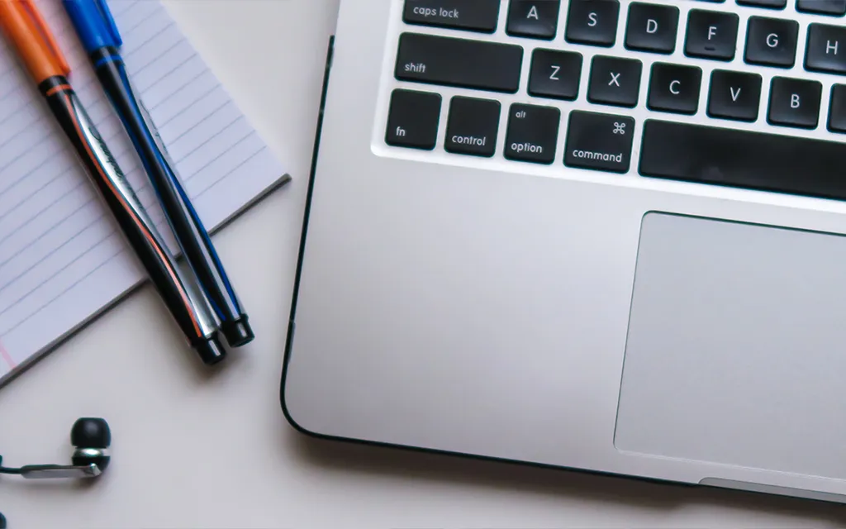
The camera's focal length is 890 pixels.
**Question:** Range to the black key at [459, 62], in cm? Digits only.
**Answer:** 28.0

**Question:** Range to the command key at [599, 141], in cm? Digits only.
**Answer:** 27.8

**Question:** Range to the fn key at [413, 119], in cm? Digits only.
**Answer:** 28.1

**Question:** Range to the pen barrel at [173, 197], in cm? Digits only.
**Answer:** 29.7

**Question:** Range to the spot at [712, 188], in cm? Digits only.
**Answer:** 28.3

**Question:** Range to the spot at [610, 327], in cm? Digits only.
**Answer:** 28.1

